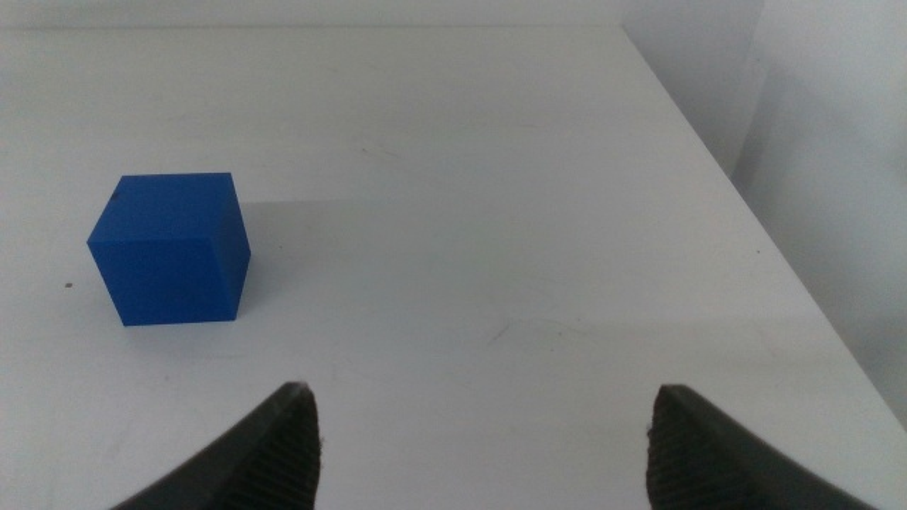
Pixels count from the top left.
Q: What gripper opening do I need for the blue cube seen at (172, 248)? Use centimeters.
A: 7.3 centimeters
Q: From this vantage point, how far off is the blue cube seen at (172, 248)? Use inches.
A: 10.8 inches
